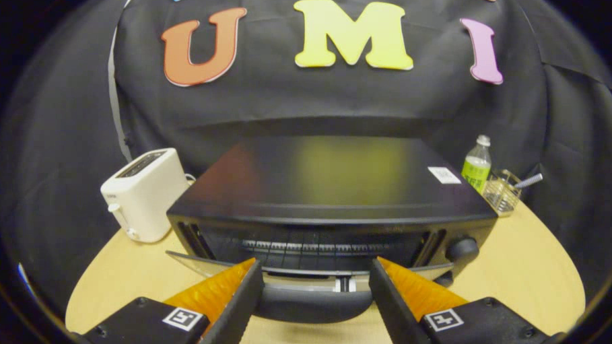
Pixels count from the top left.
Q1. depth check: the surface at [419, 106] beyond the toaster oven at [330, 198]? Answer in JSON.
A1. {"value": true}

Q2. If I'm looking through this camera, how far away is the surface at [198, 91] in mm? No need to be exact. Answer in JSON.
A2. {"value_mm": 588}

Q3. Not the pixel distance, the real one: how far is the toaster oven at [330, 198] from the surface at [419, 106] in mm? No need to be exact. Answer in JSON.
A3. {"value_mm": 555}

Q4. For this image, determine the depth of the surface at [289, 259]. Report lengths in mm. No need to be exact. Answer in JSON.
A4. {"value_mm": 300}

